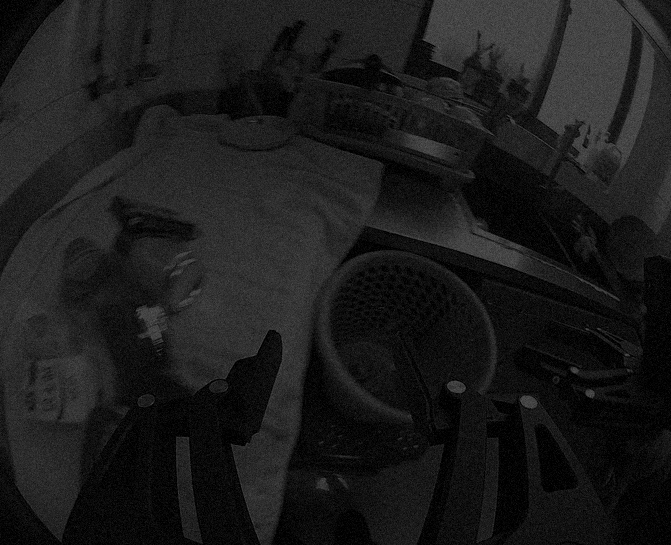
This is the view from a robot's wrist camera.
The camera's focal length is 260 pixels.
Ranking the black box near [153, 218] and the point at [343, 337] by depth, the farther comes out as the point at [343, 337].
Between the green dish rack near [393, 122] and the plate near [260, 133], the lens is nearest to the green dish rack.
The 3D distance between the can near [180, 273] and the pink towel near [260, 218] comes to 16.5 centimeters.
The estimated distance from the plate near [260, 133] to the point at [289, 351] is 51.9 centimeters.
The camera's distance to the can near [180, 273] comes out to 20.0 centimeters.
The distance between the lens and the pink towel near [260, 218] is 34.3 centimeters.
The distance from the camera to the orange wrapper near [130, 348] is 15.4 centimeters.
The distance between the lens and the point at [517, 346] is 61.5 centimeters.
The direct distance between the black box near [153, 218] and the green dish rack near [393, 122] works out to 46.8 centimeters.
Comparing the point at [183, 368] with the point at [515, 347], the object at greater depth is the point at [515, 347].
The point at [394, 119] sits 45.3 centimeters from the camera.
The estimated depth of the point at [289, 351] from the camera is 23.8 centimeters.
